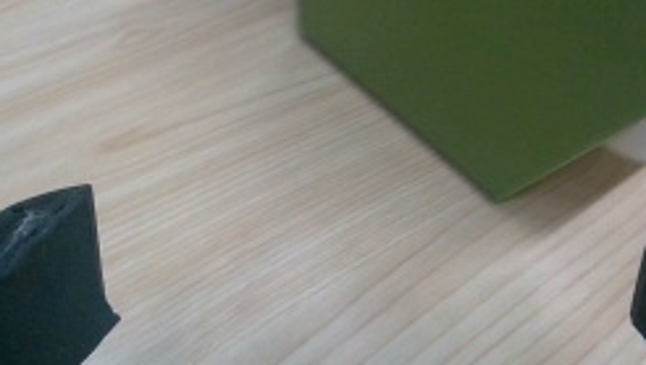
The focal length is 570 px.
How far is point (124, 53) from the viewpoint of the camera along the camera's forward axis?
0.242m

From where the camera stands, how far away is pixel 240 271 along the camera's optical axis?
173 mm

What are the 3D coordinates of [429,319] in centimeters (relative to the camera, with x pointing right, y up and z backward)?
(3.1, -4.0, -16.4)

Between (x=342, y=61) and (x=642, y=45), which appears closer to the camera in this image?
(x=642, y=45)

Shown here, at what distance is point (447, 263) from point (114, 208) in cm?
11.0

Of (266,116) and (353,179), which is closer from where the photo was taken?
(353,179)

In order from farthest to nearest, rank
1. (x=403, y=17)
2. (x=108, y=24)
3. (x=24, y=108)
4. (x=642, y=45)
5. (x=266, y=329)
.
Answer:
1. (x=108, y=24)
2. (x=24, y=108)
3. (x=403, y=17)
4. (x=266, y=329)
5. (x=642, y=45)

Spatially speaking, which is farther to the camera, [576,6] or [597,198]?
[597,198]

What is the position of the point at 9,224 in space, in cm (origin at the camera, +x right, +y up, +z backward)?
(-4.2, -0.6, -7.6)

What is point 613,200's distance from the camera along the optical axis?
0.197 meters

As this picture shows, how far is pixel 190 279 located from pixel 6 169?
8.3 cm

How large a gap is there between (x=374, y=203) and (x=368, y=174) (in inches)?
0.53

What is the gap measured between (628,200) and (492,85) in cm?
7.1

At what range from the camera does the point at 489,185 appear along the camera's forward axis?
7.46 inches

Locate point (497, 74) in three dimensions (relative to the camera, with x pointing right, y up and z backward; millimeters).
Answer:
(50, 31, -166)

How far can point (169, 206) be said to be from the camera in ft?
0.619

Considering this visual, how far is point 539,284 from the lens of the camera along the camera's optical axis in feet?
0.568

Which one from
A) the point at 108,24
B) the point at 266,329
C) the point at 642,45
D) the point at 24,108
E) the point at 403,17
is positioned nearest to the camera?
the point at 642,45

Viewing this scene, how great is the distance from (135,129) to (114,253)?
56 mm

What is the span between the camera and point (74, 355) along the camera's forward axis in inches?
3.24

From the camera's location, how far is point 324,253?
17.8 cm

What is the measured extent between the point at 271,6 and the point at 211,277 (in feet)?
0.489

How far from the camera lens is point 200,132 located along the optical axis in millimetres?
212
